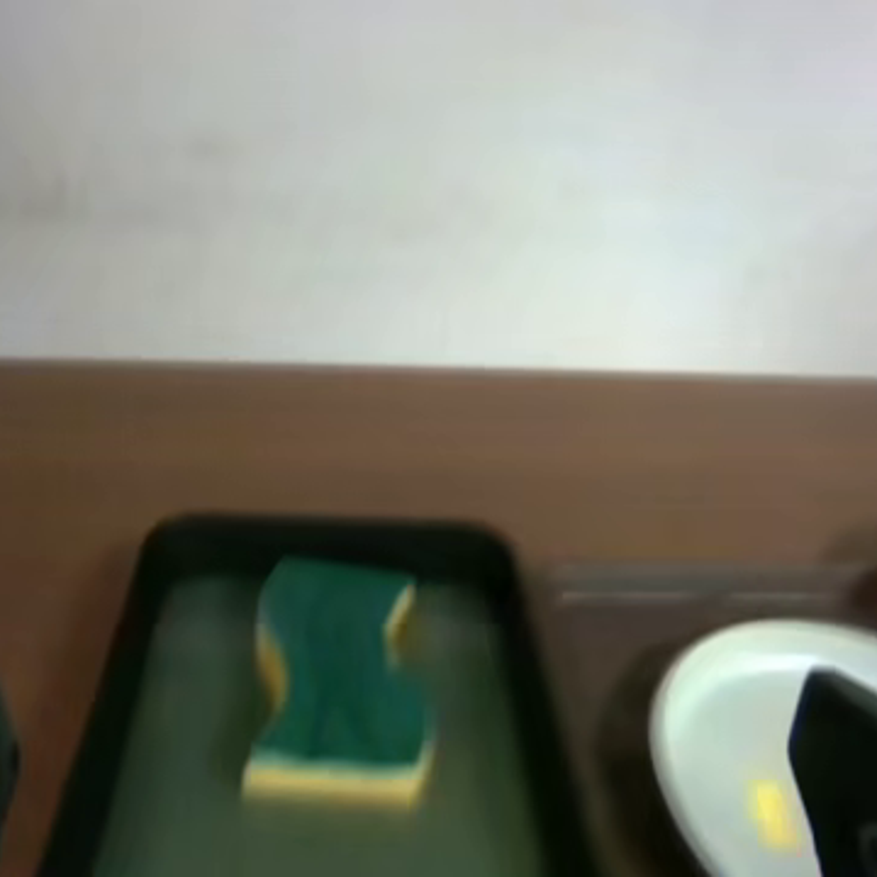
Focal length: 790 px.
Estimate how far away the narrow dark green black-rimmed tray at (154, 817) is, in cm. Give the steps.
True span ≈ 19.0 cm
Edges: (96, 696), (551, 696)
Span in the image = 551 - 96 = 455 px
Depth = focal length * true span / span in the image = 790 * 19.0 / 455 = 33.0 cm
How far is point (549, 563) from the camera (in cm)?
46.5
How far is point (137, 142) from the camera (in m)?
0.557
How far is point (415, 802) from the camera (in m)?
0.318
